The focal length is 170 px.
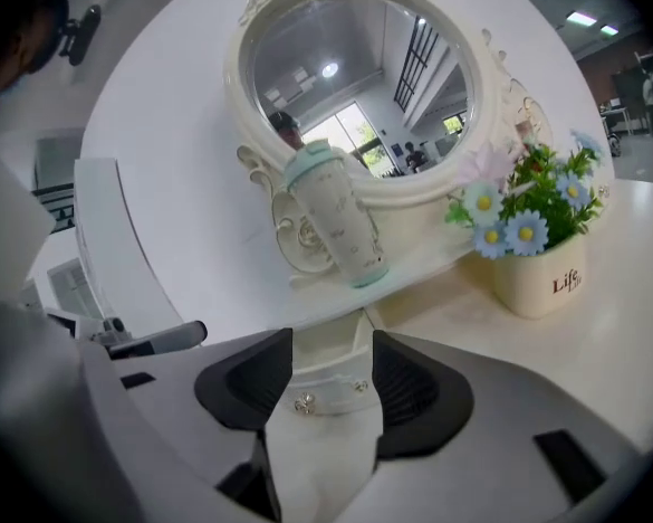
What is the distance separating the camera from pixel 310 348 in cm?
26.7

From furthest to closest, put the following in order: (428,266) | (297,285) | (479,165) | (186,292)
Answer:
(186,292)
(297,285)
(428,266)
(479,165)

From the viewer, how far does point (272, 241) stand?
39.2cm

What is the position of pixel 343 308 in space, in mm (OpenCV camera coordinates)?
(21, 62, 215)

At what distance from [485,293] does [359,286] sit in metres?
0.187

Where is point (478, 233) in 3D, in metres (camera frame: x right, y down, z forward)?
(0.127, -0.022, 0.110)

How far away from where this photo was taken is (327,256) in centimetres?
33.0

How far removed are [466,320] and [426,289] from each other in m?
0.100

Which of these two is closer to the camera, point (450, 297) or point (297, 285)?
point (450, 297)

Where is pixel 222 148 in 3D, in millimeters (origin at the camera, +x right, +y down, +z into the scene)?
(-257, -273, 328)

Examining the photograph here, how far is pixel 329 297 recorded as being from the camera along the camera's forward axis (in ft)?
0.862

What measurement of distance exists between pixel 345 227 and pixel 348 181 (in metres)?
0.059

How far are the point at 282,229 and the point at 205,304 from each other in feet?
1.542

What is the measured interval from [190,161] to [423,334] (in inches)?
26.02

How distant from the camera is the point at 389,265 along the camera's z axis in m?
0.239

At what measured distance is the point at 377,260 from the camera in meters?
0.217

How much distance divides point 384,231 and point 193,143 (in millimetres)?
542

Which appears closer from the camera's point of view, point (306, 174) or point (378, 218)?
point (306, 174)

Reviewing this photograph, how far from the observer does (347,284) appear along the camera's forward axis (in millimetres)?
267

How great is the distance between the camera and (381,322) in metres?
0.238

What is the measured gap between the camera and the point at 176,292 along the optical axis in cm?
58.6

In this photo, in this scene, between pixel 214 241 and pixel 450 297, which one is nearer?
pixel 450 297

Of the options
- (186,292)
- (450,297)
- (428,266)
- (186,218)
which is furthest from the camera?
(186,292)
